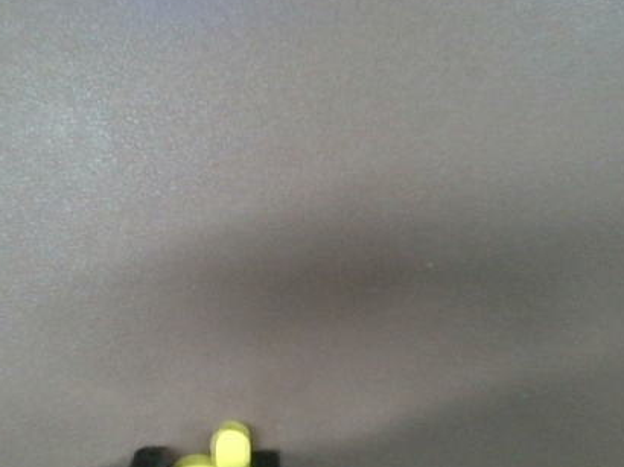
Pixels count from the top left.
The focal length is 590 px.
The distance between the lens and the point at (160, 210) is 14.8 cm.
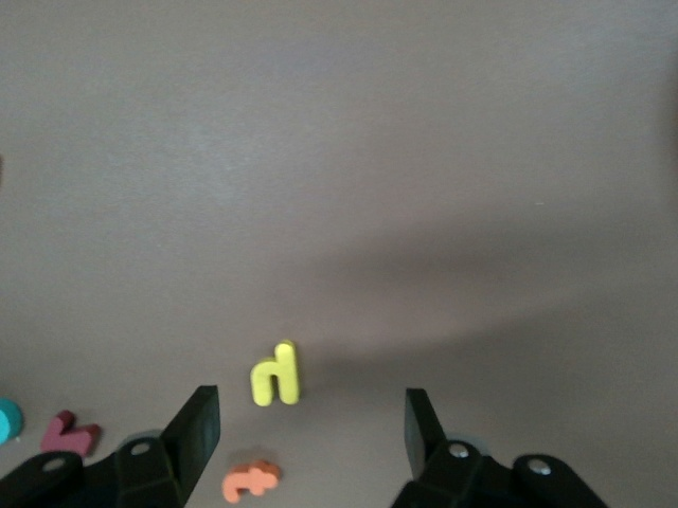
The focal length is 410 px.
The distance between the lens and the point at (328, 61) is 20.5 cm.
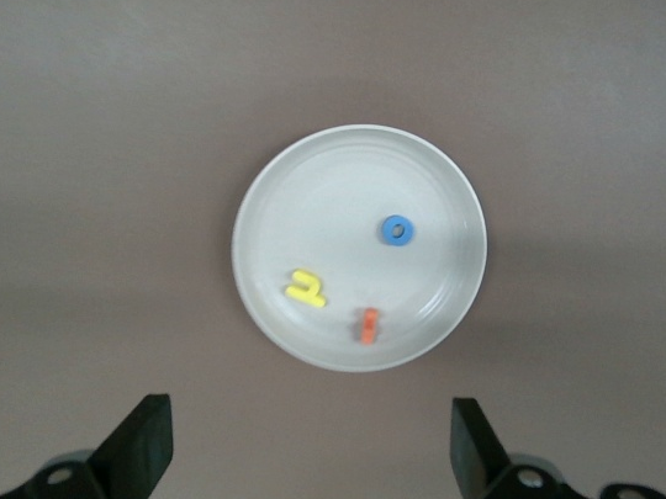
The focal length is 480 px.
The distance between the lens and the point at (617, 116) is 37.7 cm.
